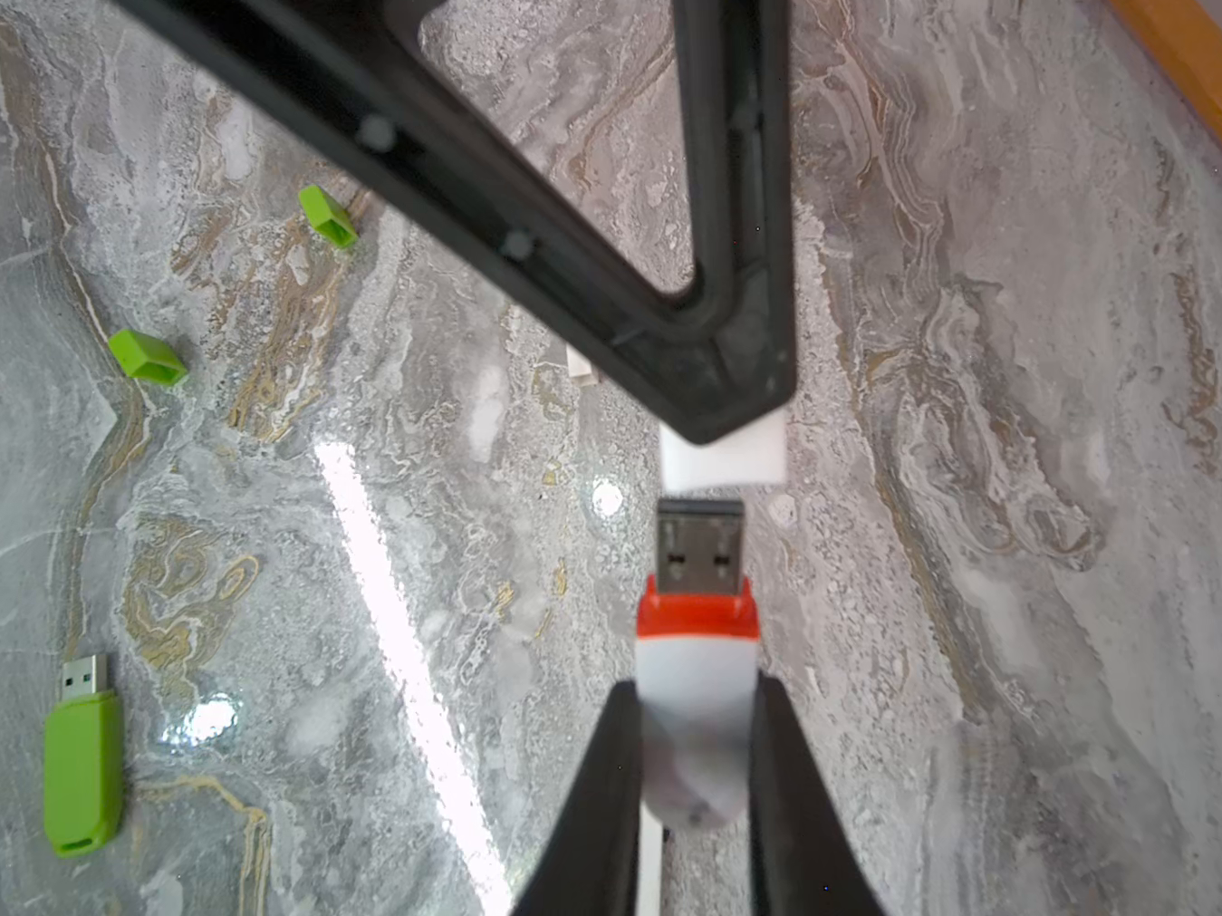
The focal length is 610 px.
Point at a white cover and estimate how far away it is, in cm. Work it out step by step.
Location: (725, 458)
Edges: (658, 459), (786, 446)
Span in pixels = √((786 - 658)² + (459 - 446)²) = 129 px
Real span ≈ 1.6 cm
Depth = focal length · real span / span in pixels = 610 · 1.6 / 129 = 7.6 cm
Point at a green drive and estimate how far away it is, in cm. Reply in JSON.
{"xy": [83, 763], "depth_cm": 19.8}
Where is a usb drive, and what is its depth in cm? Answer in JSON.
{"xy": [698, 739], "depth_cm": 8.0}
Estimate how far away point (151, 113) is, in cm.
25.5
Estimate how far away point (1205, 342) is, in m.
0.229
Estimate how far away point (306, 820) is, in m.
0.201
